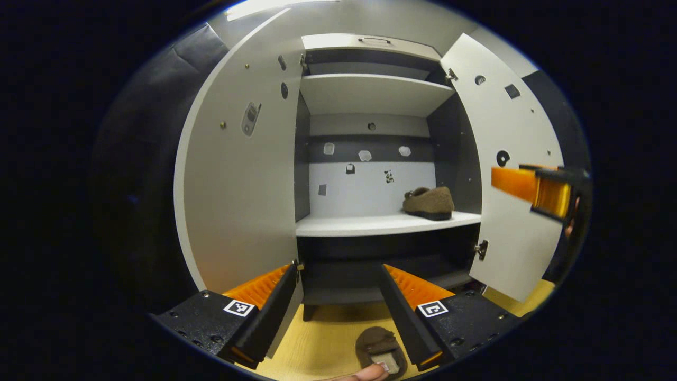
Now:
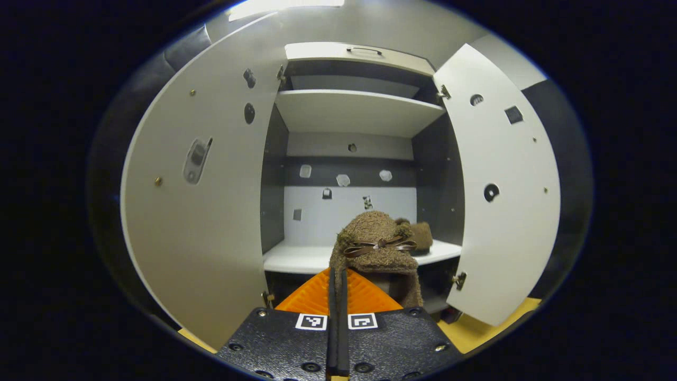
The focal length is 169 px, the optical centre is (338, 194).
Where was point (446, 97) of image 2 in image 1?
[454, 79]
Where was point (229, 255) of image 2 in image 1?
[270, 210]
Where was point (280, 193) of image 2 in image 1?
[306, 169]
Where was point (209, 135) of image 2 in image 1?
[259, 101]
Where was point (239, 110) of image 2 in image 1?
[277, 87]
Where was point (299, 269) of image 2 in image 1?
[328, 233]
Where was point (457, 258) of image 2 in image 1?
[477, 225]
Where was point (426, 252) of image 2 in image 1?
[448, 216]
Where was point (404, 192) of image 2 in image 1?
[423, 167]
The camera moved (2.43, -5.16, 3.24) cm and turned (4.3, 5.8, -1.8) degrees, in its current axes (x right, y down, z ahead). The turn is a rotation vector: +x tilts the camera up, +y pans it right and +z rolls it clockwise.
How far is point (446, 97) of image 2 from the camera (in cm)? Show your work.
Match in image 1: (454, 79)
Lens distortion: too large to triangulate
Depth ≈ 32.1 cm
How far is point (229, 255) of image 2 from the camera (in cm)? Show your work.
Match in image 1: (270, 210)
Lens distortion: too large to triangulate
Depth ≈ 17.2 cm
